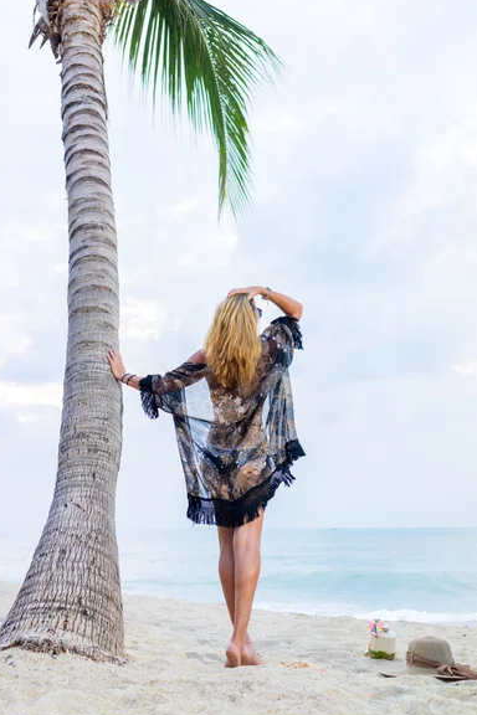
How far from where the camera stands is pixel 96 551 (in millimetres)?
3545

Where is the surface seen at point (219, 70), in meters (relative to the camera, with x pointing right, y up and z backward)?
(-0.21, 3.16, -7.12)

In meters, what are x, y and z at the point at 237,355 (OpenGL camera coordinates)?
(0.00, 0.01, -3.60)

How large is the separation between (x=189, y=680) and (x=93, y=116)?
158 inches

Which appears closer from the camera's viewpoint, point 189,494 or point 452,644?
point 189,494

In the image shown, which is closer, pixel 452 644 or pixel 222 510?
pixel 222 510

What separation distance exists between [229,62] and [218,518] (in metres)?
5.31

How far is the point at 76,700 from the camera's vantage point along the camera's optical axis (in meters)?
2.56

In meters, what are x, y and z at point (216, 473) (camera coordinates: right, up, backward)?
(-0.13, -0.68, -3.77)

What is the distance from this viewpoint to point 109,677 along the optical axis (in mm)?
2923

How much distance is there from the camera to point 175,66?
7.02m

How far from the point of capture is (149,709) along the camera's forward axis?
2519 mm

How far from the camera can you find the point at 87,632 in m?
3.23

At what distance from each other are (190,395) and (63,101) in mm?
2816

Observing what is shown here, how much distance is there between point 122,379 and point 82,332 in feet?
1.33

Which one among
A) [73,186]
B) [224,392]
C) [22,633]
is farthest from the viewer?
[73,186]

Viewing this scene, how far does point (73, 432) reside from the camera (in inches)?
152

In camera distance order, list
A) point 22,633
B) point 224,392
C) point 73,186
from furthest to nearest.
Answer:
point 73,186 > point 224,392 > point 22,633

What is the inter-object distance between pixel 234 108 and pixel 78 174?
3.19 m

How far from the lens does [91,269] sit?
4350 millimetres

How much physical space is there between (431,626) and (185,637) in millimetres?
2695

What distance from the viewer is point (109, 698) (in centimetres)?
265
